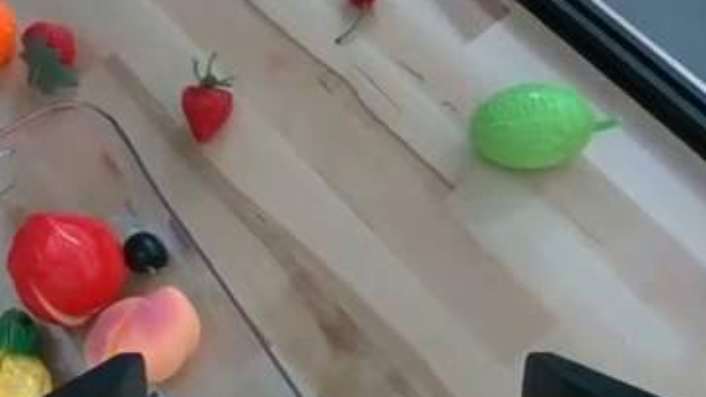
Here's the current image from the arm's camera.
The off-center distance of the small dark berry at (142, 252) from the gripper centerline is 0.097 m left.
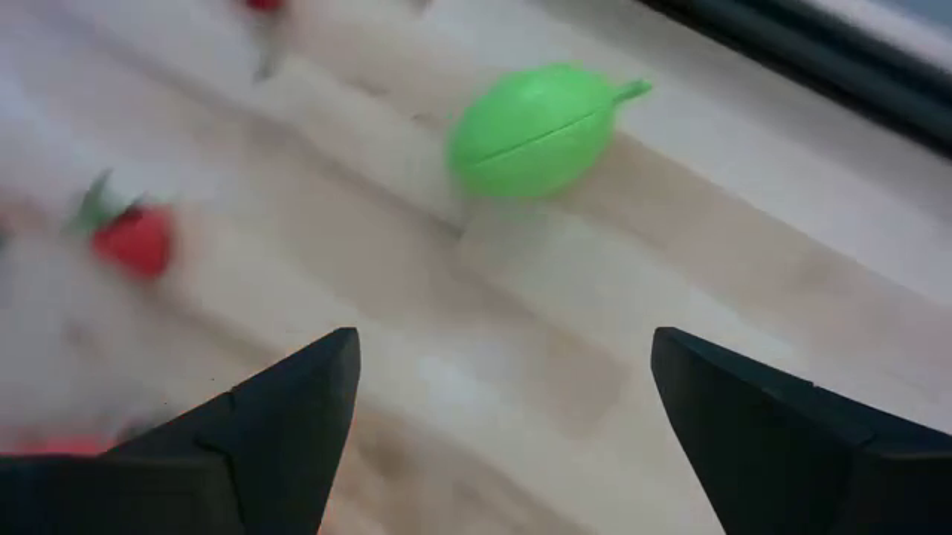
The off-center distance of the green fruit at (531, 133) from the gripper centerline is 0.011 m right.
